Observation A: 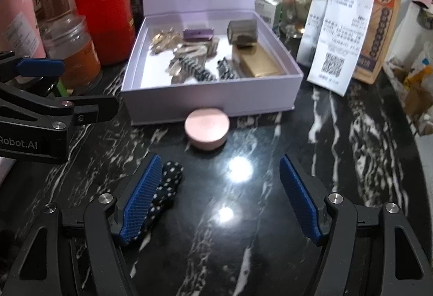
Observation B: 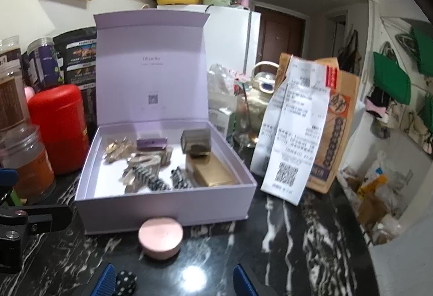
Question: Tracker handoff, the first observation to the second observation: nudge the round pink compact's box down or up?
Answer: Down.

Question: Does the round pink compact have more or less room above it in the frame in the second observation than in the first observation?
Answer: More.

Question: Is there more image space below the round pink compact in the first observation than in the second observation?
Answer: Yes.

